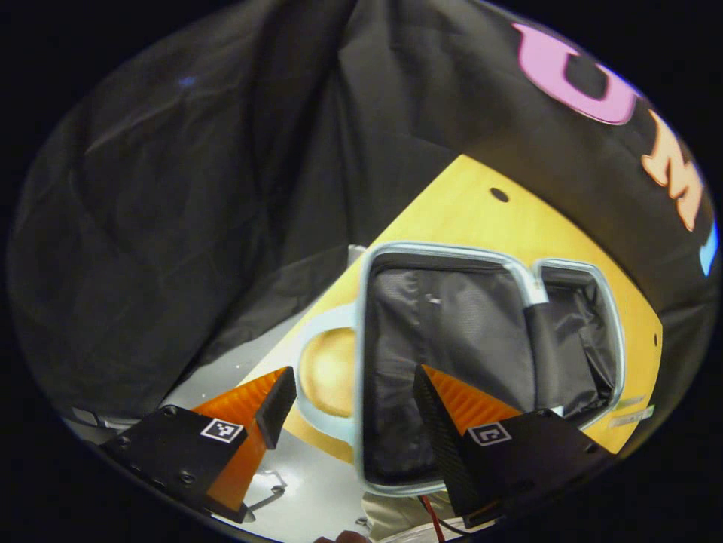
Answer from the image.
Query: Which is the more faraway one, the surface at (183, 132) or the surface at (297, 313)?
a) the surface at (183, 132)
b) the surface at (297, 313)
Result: b
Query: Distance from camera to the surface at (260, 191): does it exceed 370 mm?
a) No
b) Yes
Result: b
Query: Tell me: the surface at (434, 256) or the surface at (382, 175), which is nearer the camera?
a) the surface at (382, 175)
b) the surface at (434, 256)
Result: b
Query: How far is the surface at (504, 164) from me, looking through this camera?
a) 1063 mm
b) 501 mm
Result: b
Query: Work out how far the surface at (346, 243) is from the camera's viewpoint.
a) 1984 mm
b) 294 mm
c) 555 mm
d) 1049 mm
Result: d
